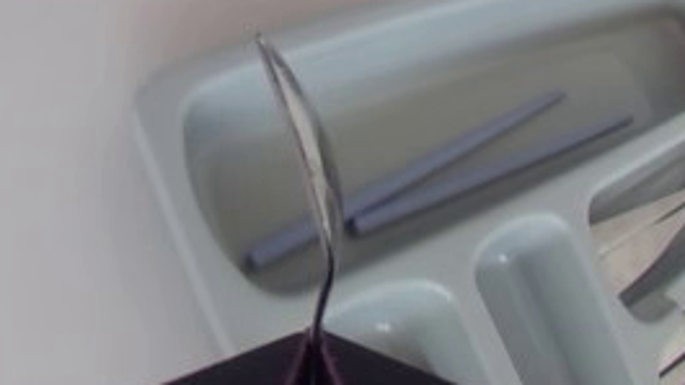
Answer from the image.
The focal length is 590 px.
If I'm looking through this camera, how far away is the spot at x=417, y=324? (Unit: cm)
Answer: Around 18.9 cm.
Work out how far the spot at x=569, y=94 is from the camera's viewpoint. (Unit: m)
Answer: The spot at x=569, y=94 sits about 0.282 m away.
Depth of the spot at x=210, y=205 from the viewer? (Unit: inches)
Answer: It's 7.9 in away.
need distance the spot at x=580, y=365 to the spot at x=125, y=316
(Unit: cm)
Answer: Somewhere around 16.2 cm.
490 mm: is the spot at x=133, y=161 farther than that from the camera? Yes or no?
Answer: no
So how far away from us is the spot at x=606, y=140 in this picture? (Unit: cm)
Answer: 27.8 cm or so.
